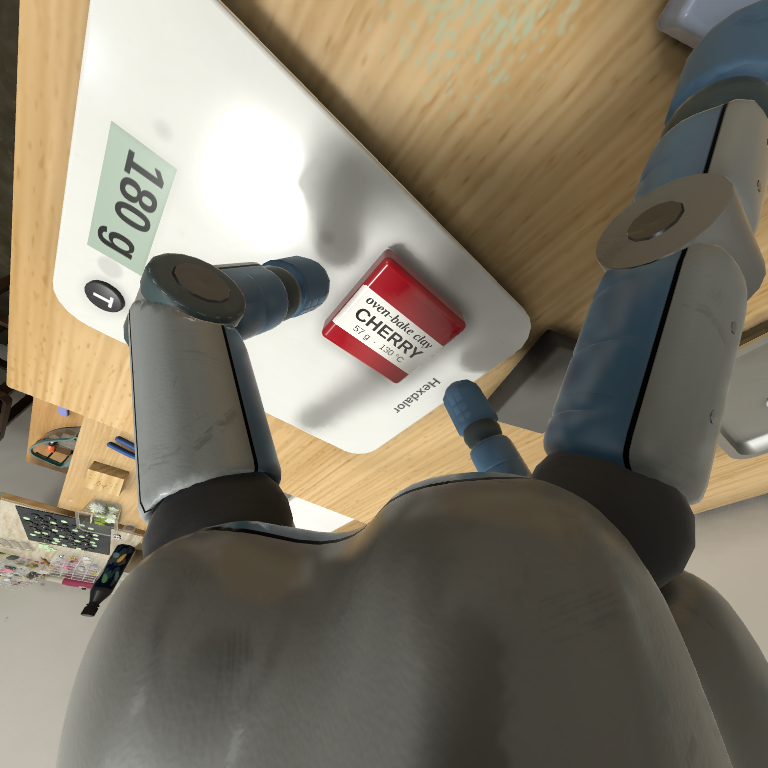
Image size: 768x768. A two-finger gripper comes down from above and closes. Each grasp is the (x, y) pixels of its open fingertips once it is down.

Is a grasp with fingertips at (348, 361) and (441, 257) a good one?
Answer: Yes

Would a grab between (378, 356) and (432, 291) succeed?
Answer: No

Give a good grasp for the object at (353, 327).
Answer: [[333, 272], [441, 356]]

